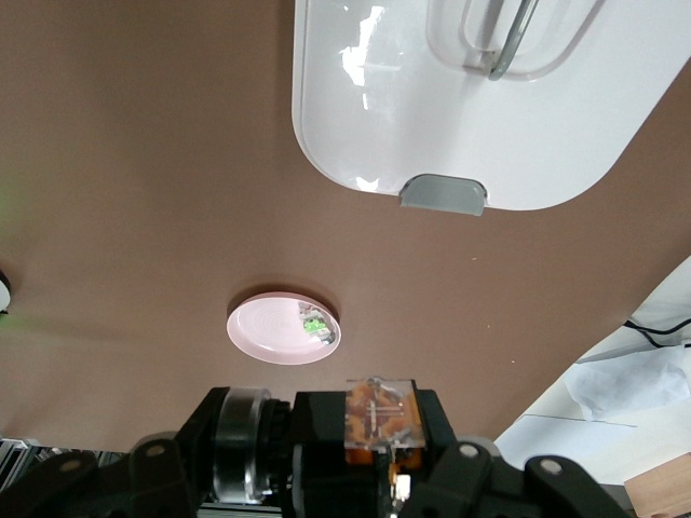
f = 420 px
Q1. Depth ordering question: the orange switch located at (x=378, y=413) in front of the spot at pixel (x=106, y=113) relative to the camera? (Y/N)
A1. Y.

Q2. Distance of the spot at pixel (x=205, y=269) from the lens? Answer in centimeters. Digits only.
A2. 59.6

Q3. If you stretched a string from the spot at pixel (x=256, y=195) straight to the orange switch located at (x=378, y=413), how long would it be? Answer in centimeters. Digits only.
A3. 41.3

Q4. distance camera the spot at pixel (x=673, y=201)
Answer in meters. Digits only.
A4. 0.507

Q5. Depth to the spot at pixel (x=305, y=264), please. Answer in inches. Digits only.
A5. 23.2

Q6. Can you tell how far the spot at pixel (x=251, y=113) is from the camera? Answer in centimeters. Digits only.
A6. 43.0

